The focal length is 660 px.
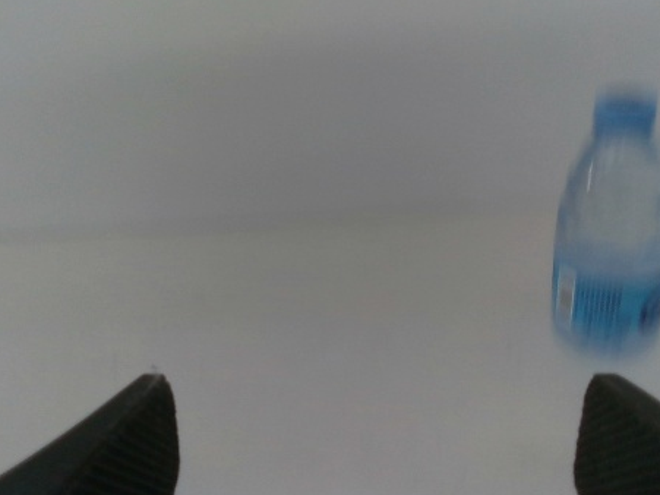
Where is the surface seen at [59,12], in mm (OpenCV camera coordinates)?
(-234, -203, 579)

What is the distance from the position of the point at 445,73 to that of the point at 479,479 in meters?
0.362

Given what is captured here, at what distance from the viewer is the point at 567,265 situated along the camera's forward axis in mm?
392

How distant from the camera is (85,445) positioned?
8.9 centimetres

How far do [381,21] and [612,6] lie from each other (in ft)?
0.618

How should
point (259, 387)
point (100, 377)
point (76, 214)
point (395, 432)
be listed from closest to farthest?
1. point (395, 432)
2. point (259, 387)
3. point (100, 377)
4. point (76, 214)

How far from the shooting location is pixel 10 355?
0.481 metres

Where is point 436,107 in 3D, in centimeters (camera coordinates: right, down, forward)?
(9.6, -12.6, 59.4)

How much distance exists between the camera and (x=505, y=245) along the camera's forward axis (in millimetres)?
556

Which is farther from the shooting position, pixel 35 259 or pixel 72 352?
pixel 35 259

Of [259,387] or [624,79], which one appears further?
[624,79]

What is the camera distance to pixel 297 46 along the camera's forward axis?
1.894 ft

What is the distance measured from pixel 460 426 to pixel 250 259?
26.6cm

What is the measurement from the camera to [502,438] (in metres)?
0.361

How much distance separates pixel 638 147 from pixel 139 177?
46.8 centimetres

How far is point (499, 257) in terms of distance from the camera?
539 mm

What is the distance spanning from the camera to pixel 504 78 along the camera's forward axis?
575 mm
